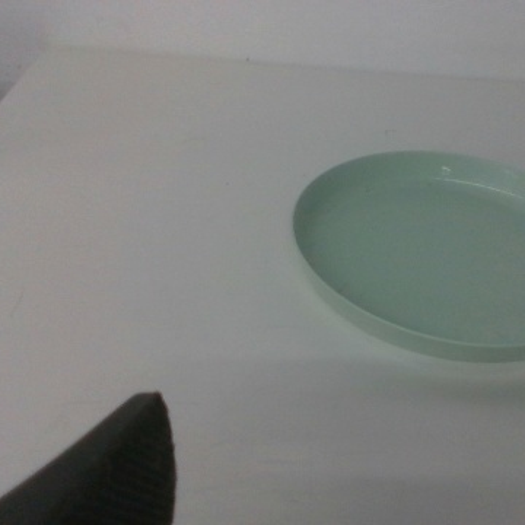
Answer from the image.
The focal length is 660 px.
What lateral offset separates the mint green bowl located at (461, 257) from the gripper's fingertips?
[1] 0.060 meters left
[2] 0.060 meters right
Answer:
[2]
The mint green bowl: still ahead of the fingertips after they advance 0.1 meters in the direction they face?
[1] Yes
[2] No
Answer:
[1]
